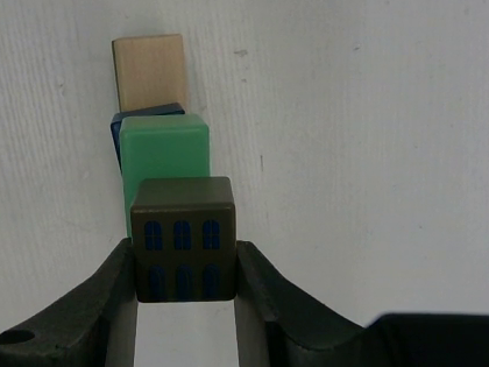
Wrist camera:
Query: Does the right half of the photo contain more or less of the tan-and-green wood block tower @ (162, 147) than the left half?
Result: less
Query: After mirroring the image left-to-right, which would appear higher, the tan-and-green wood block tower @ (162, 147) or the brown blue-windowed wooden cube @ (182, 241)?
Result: the tan-and-green wood block tower
